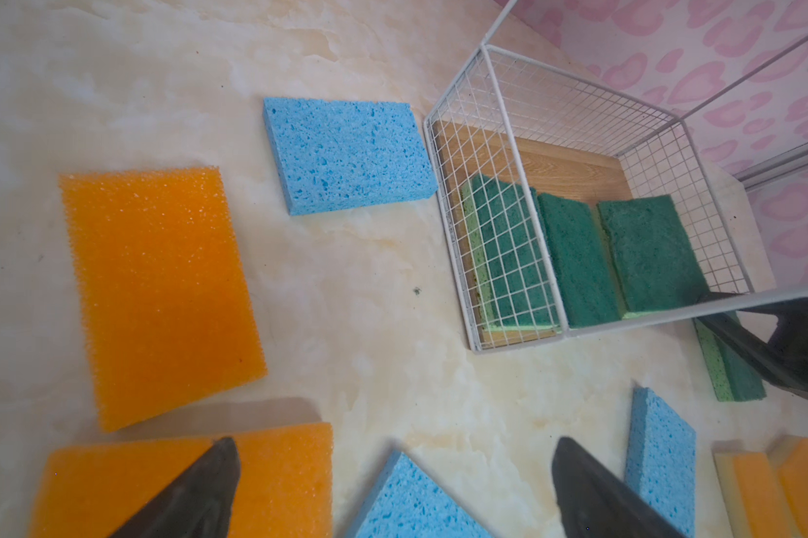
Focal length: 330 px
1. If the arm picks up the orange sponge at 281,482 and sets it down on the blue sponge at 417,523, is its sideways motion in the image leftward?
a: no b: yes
a
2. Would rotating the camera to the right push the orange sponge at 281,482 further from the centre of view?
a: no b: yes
b
